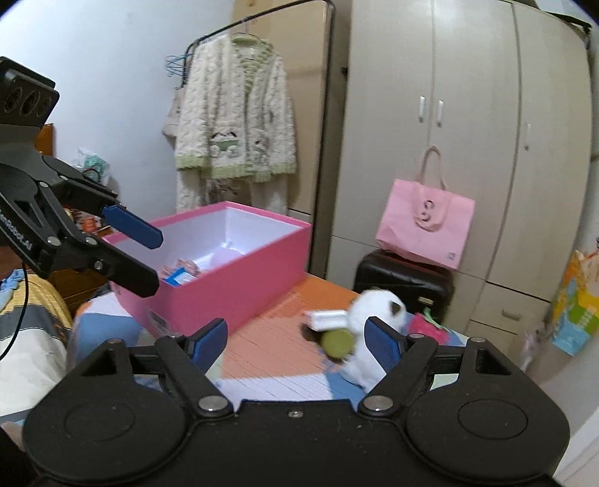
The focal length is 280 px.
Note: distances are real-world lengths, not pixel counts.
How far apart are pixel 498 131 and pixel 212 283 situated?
105.1 centimetres

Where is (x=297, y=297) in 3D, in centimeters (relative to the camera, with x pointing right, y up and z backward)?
(0.5, -6.4, -47.2)

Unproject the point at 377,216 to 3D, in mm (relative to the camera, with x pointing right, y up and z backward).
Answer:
(337, 176, -1094)

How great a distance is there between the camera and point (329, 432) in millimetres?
48

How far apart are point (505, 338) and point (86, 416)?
52.96 inches

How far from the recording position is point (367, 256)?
1.008m

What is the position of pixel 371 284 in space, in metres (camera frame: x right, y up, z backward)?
(0.272, -0.085, -0.960)

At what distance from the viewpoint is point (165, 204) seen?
1573 millimetres

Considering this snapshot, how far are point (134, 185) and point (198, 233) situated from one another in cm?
117.1

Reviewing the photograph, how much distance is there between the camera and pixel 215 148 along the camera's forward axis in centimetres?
100.9

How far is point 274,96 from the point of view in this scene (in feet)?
3.582

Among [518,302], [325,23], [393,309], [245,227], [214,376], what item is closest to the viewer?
[214,376]

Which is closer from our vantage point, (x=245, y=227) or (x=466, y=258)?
(x=245, y=227)

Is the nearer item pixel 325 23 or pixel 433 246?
pixel 433 246

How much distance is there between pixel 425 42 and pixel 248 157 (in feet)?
2.915

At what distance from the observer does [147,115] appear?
1.257 m

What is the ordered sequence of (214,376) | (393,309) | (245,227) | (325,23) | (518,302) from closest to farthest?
(214,376) < (393,309) < (245,227) < (518,302) < (325,23)

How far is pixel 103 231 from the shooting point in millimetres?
1035

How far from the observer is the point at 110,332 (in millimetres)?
326

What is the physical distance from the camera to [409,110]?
883 millimetres

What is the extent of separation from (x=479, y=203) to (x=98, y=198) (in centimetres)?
109.5

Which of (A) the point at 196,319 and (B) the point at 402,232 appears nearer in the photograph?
(A) the point at 196,319

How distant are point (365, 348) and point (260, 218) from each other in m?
0.335
